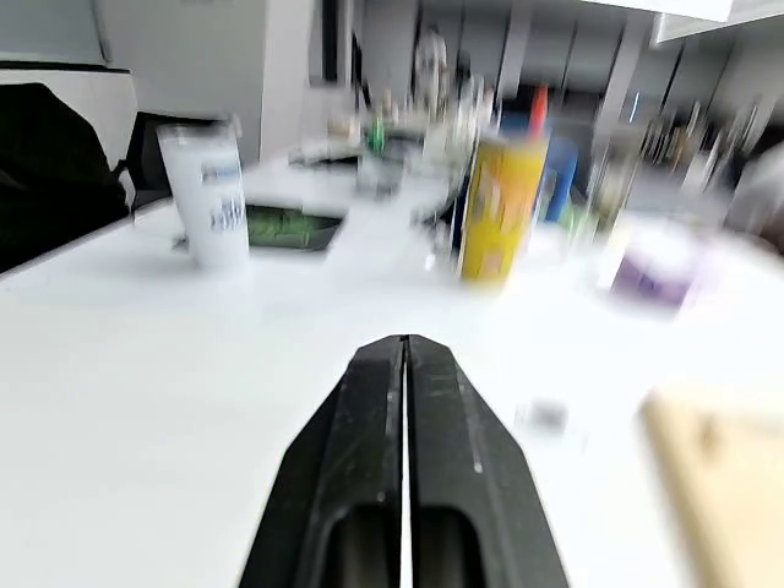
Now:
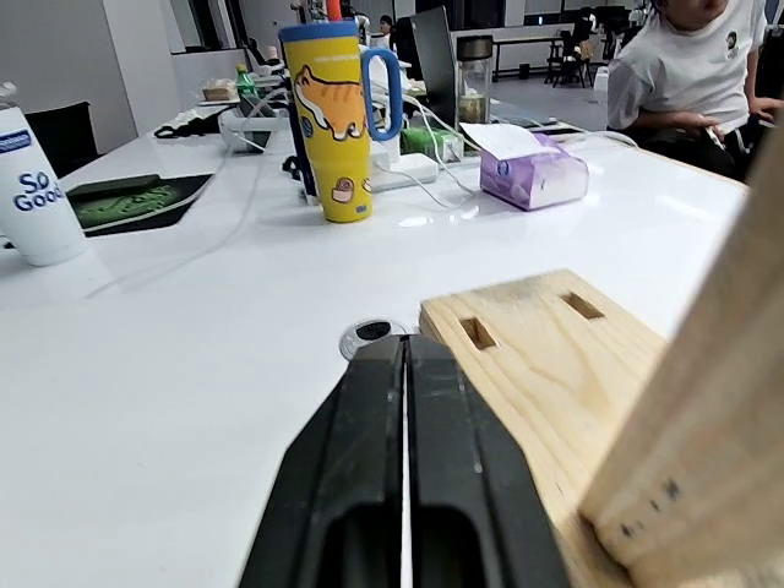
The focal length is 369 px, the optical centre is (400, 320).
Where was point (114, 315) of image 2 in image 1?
[289, 346]
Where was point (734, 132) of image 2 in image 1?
out of view
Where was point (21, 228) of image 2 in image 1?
[207, 243]
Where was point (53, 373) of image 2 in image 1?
[245, 396]
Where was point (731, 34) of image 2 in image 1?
out of view
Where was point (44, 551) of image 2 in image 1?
out of view
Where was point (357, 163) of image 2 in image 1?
[513, 240]
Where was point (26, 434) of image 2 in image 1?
[231, 459]
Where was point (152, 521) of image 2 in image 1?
out of view
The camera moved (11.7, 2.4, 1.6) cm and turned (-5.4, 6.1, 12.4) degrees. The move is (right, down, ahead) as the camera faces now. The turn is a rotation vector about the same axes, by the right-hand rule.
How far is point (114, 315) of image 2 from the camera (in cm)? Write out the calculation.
Same point in image 1: (289, 346)
Lens distortion: small
Corrected for the turn = (289, 346) rotated by (5.4, -6.1, -12.4) degrees = (250, 340)
Shift in x = 250 - 114 = 136 px
Pixels from centre = 250 - 400 = -150 px
Depth = (focal length * move right - pixels from centre * move ahead) / shift = (369 * 11.7 - (-150) * 1.6) / 136 = (4317.3 - (-240)) / 136 = 4557.3 / 136 = 33.5 cm
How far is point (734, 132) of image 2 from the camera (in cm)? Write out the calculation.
Same point in image 1: out of view, so can't triangulate
Estimated depth: about 116.7 cm
